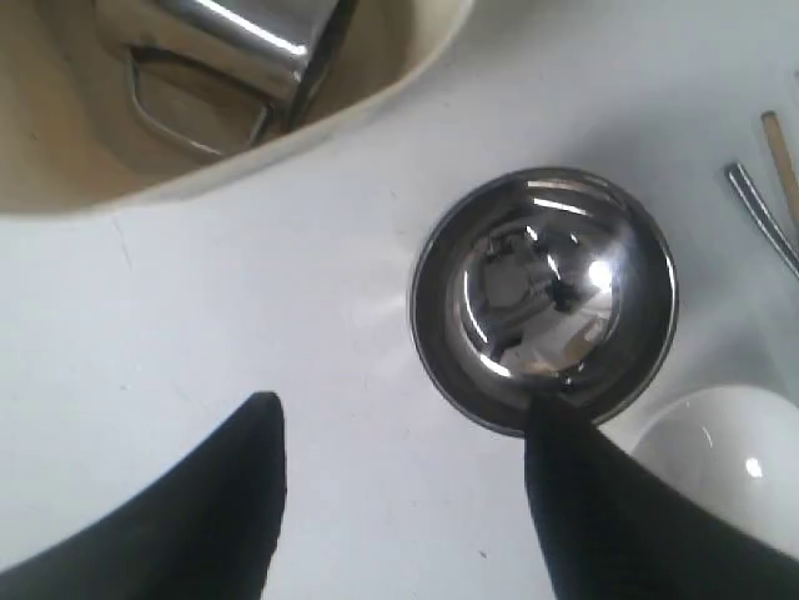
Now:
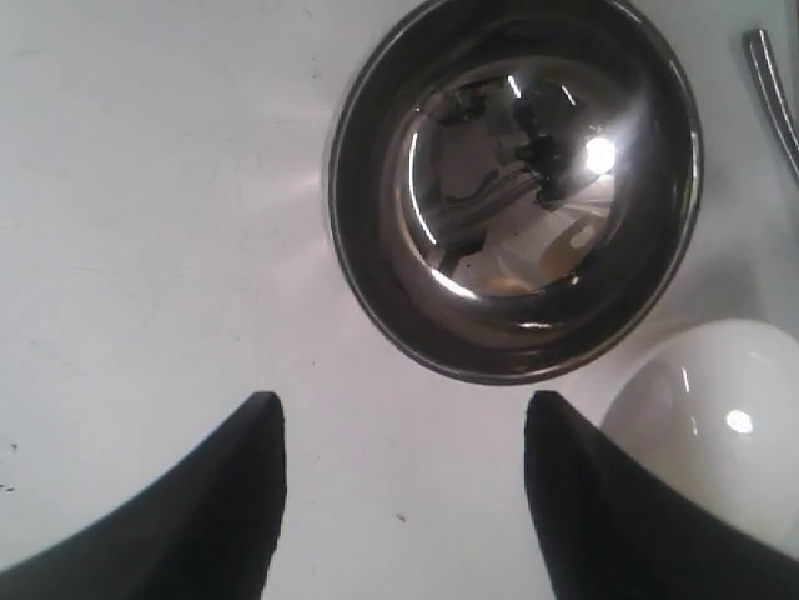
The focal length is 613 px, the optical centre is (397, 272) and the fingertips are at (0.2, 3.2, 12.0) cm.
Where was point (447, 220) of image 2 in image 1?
[494, 325]
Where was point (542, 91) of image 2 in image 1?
[552, 235]
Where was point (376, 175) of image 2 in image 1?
[442, 298]
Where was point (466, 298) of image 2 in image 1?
[511, 377]
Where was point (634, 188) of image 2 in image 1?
[627, 296]
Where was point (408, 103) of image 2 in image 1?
[462, 248]
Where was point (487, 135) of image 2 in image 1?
[517, 266]
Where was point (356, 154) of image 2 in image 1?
[427, 286]
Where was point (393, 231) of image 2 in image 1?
[456, 334]
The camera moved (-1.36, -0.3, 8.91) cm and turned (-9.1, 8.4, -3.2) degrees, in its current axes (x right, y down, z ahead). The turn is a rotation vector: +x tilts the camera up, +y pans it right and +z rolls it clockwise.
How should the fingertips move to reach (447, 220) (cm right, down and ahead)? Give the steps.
In image 1: (494, 325)
Lens distortion: small
With the camera's turn undone = (494, 325) rotated by (9.1, -8.4, 3.2) degrees = (403, 230)
Disparity in x = 403 - 447 = -44 px
Pixels from centre = 403 - 397 = 6 px
Depth = (focal length * move right - pixels from centre * move ahead) / disparity = (613 * (-1.36) - 6 * 8.91) / (-44) = (-833.68 - 53.46) / (-44) = -887.14 / (-44) = 20.2 cm
Right of the camera = (x - centre x) * depth / focal length = (447 - 397) * 20.2 / 613 = 1.6 cm
Down from the camera = (y - centre y) * depth / focal length = (220 - 272) * 20.2 / 613 = -1.7 cm
From the fingertips = (right, down, depth) - fingertips = (1.6, -1.7, 20.2) - (0.2, 3.2, 12.0) = (1.4, -4.9, 8.2) cm
Between the fingers? no
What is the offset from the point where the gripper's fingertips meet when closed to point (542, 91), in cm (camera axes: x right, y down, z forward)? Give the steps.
In image 1: (552, 235)
Lens distortion: small
With the camera's turn undone = (552, 235) rotated by (9.1, -8.4, 3.2) degrees = (466, 144)
Disparity in x = 466 - 542 = -76 px
Pixels from centre = 466 - 397 = 69 px
Depth = (focal length * move right - pixels from centre * move ahead) / disparity = (613 * (-1.36) - 69 * 8.91) / (-76) = (-833.68 - 614.79) / (-76) = -1448.47 / (-76) = 19.1 cm
Right of the camera = (x - centre x) * depth / focal length = (542 - 397) * 19.1 / 613 = 4.5 cm
Down from the camera = (y - centre y) * depth / focal length = (91 - 272) * 19.1 / 613 = -5.6 cm
From the fingertips = (right, down, depth) - fingertips = (4.5, -5.6, 19.1) - (0.2, 3.2, 12.0) = (4.3, -8.8, 7.1) cm
Between the fingers? no
